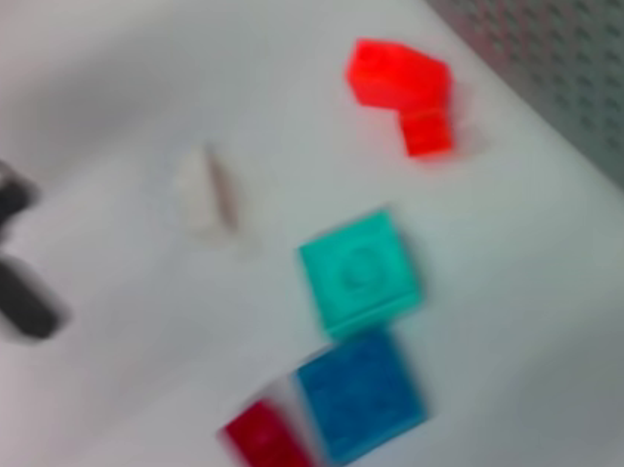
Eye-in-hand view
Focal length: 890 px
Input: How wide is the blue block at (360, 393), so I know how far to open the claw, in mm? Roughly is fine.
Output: 30mm
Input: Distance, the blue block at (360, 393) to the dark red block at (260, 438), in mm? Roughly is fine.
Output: 31mm
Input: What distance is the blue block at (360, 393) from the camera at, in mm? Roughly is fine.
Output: 268mm
